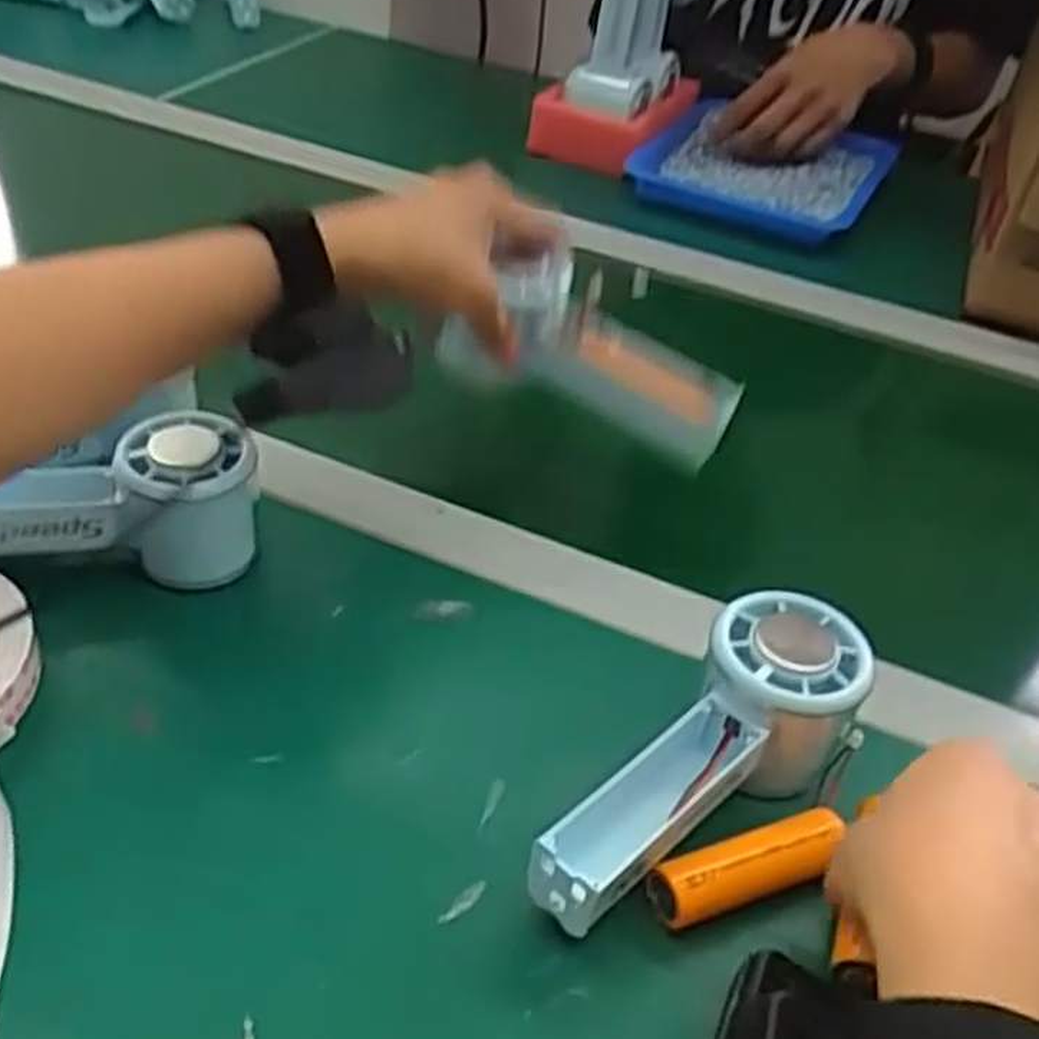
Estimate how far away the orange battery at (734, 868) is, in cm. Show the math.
Endpoints: (651, 900), (843, 828)
True size ≈ 7.2 cm
Size in the image = √((843 - 651)² + (900 - 828)²) = 205 px
Focal length ≈ 1060 px
Depth = focal length × true size / size in the image = 1060 × 7.2 / 205 = 37.2 cm
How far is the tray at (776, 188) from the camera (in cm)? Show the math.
Endpoints: (636, 147), (871, 199)
True size ≈ 19.5 cm
Size in the image = √((871 - 636)² + (199 - 147)²) = 241 px
Depth = focal length × true size / size in the image = 1060 × 19.5 / 241 = 85.8 cm
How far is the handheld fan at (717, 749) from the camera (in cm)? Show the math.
Endpoints: (840, 611), (575, 939)
True size ≈ 15.0 cm
Size in the image = √((840 - 575)² + (939 - 611)²) = 422 px
Depth = focal length × true size / size in the image = 1060 × 15.0 / 422 = 37.7 cm
